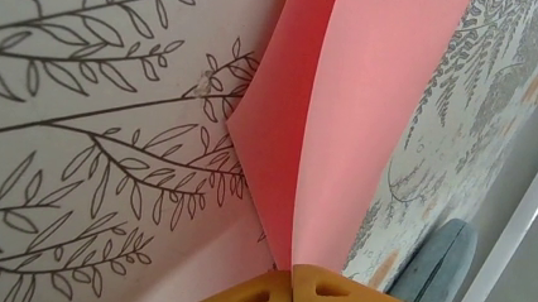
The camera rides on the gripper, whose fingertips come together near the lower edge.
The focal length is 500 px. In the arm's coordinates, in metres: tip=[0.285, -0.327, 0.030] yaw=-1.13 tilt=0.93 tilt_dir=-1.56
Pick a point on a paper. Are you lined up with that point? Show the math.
Paper: at (414, 32)
Spot straight below the gripper: (219, 235)
Gap right in the picture ≈ 0.070 m
Gap up in the picture ≈ 0.012 m
Picture right, in the arm's axes = (cos(yaw), sin(yaw)) = (cos(-1.13), sin(-1.13)) = (0.427, -0.904)
Picture up, in the arm's axes = (-sin(yaw), cos(yaw)) = (0.904, 0.427)
Move = gap right * picture right + gap up * picture up = 0.070 * (0.427, -0.904) + 0.012 * (0.904, 0.427) = (0.041, -0.058) m
Goal = tip + move = (0.285, -0.327) + (0.041, -0.058) = (0.326, -0.385) m
Distance to move = sqrt(0.041^2 + (-0.058)^2) = 0.071 m
Lined up (within 0.02 m)? 0.071 >= 0.02, so no
